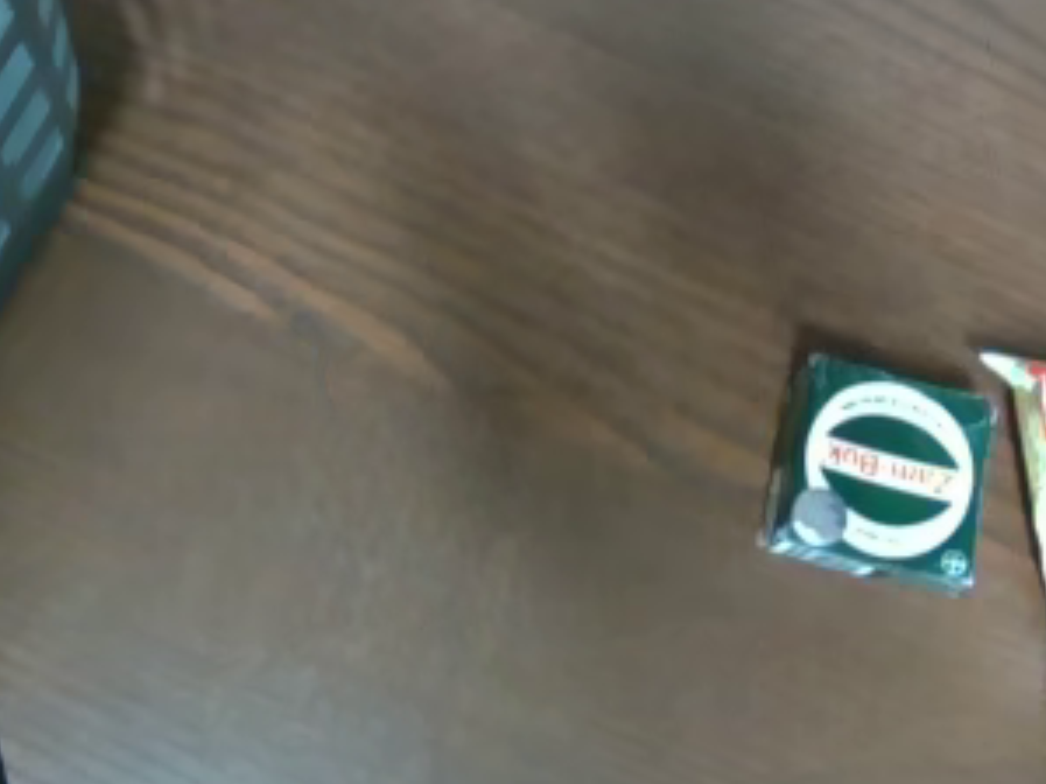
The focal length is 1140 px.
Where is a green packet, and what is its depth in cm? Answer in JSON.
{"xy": [879, 442], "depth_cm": 35.9}
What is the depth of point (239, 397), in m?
0.368
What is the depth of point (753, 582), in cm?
36.9
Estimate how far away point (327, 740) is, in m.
0.341
